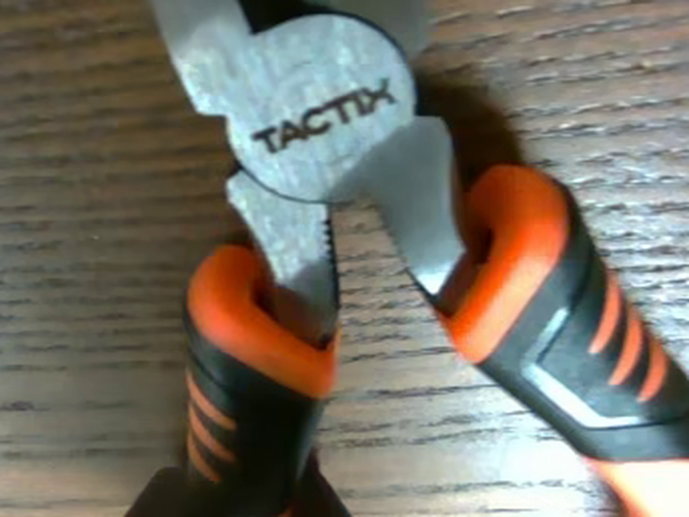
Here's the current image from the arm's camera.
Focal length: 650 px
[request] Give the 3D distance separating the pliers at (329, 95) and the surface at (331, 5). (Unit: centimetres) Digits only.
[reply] 0.8
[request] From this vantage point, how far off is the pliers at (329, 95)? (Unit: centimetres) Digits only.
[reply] 6.3
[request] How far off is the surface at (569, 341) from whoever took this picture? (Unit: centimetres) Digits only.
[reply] 7.0
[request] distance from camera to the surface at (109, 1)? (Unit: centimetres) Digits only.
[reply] 6.3
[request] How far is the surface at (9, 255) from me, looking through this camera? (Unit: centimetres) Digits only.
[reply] 7.6
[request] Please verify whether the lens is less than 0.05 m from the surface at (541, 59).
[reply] No
